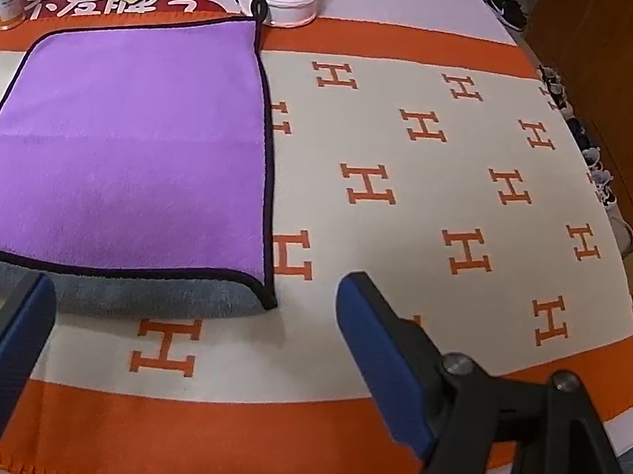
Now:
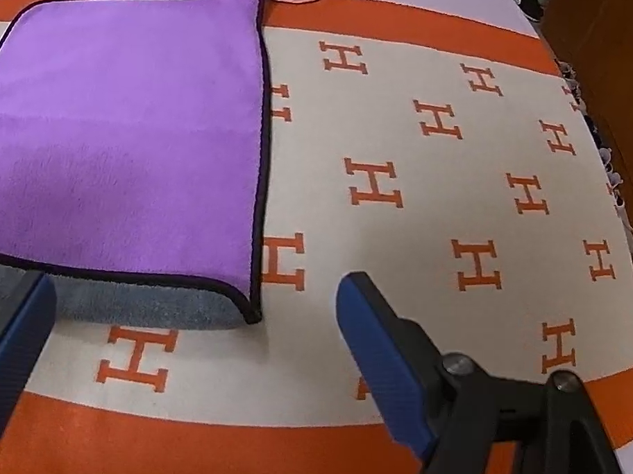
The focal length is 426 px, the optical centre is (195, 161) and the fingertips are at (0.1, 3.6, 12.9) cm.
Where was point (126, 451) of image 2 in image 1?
[161, 434]
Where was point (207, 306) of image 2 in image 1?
[228, 294]
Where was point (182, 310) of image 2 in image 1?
[207, 298]
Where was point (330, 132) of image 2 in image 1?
[326, 142]
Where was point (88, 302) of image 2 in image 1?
[120, 298]
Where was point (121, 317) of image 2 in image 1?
[152, 309]
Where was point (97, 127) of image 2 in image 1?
[118, 142]
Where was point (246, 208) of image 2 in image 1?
[257, 209]
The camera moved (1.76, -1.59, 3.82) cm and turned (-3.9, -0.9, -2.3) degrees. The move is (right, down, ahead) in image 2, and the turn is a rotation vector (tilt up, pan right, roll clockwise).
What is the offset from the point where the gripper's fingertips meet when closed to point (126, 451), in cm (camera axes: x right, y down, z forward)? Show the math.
Match in image 1: (161, 434)
Lens distortion: too large to triangulate
Depth by eye ≈ 22.2 cm
Right of the camera ≈ -4.4 cm
Down from the camera ≈ 18.5 cm
Offset = (right, down, depth) − fingertips = (-4.4, 18.5, 22.2) − (0.1, 3.6, 12.9) = (-4.5, 14.9, 9.3) cm
Would closing now pinch that exact spot? no
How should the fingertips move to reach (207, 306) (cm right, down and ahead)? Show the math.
Match in image 1: (228, 294)
Lens distortion: small
With the camera's turn undone = (228, 294) rotated by (3.9, 0.9, 2.3) degrees = (229, 264)
Parallax in y = 264 − 306 = -42 px
Pixels from centre = 264 − 161 = 103 px
Depth = (focal length × move down − pixels from centre × move ahead) / parallax = (426 × (-1.59) − 103 × 3.82) / (-42) = (-677.34 − 393.46) / (-42) = -1070.8 / (-42) = 25.5 cm
Right of the camera ≈ 0.7 cm
Down from the camera ≈ 9.1 cm
Offset = (right, down, depth) − fingertips = (0.7, 9.1, 25.5) − (0.1, 3.6, 12.9) = (0.6, 5.5, 12.6) cm
Would closing now pinch that exact spot? no
